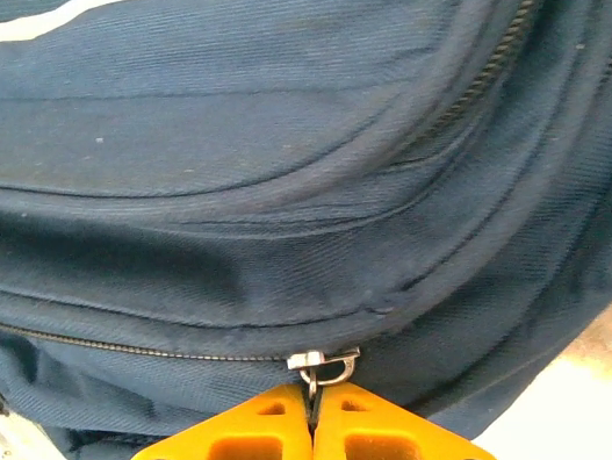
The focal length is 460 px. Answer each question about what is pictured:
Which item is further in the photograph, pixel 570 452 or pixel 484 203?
pixel 570 452

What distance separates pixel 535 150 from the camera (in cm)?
8.3

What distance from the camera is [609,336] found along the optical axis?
140mm

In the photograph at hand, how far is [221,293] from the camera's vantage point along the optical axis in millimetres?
97

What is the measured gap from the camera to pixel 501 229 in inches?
3.38

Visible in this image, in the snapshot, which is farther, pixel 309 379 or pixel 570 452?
pixel 570 452

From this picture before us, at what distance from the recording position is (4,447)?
319mm

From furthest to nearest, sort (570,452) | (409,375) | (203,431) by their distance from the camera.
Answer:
(570,452) > (409,375) > (203,431)

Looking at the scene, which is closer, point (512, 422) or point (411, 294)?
point (411, 294)

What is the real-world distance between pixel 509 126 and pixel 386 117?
0.079 ft

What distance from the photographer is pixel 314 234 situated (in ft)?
0.30

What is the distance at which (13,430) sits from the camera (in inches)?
12.39

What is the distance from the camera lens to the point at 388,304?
0.289 feet

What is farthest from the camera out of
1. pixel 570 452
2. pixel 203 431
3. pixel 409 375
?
pixel 570 452

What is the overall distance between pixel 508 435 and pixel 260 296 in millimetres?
116

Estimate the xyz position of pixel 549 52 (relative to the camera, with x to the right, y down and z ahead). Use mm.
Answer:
(44, -32, 81)

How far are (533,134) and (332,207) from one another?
0.04 metres

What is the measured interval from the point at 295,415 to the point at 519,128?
66 mm

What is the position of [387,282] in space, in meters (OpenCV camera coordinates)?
(0.016, 0.010, 0.088)

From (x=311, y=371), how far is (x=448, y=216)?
4.1 centimetres

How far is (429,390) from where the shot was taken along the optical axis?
10.5 centimetres

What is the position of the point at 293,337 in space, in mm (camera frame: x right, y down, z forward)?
(-3, 21, 90)

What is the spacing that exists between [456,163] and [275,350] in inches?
2.01
